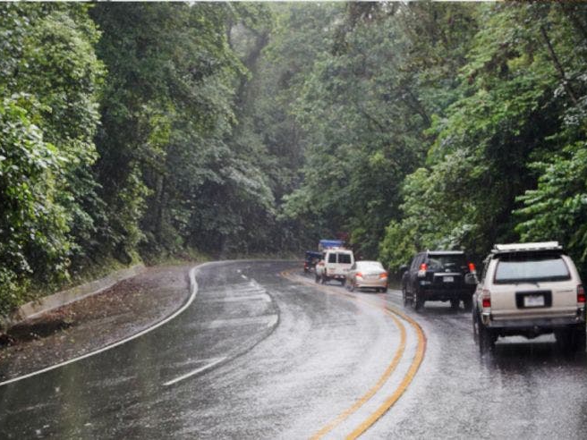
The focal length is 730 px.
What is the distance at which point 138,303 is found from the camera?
25498 millimetres

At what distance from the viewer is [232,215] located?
232 feet

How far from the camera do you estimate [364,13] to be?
22.4 m

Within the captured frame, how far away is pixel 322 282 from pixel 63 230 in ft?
71.2

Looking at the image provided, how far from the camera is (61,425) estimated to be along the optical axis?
8288mm

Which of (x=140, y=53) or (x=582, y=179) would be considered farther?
(x=140, y=53)

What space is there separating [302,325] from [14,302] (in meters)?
8.04

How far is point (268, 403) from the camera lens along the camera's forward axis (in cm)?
889

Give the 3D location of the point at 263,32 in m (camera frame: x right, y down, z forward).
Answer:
(-2.92, -18.25, 71.26)

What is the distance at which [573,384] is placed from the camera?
31.1 ft

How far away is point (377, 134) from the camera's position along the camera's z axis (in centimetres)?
4424

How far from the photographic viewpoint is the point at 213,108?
1361 inches

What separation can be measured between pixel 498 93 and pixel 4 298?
16.6 m

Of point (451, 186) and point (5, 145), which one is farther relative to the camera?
point (451, 186)

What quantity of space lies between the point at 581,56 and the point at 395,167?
80.8ft

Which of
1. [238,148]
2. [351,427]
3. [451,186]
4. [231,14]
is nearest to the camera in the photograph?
[351,427]

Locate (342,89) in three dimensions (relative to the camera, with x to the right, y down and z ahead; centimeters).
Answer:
(301, -803, 4512)

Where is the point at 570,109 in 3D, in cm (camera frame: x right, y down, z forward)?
(612, -244, 1616)

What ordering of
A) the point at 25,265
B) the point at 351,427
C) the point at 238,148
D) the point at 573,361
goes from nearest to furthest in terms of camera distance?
the point at 351,427 → the point at 573,361 → the point at 25,265 → the point at 238,148

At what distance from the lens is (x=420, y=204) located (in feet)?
103

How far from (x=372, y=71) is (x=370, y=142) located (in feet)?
14.6

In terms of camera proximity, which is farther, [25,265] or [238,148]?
[238,148]

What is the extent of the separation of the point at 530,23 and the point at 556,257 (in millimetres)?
10716
